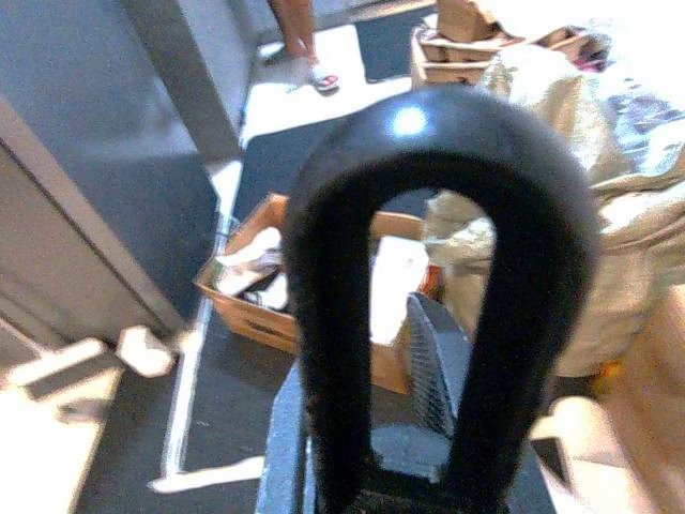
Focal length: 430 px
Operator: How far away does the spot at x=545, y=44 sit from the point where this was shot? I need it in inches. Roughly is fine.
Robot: About 34 inches
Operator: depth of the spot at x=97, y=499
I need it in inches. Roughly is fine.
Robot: About 34 inches
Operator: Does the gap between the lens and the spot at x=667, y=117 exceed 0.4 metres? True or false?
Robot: True
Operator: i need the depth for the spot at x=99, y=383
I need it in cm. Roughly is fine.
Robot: About 107 centimetres
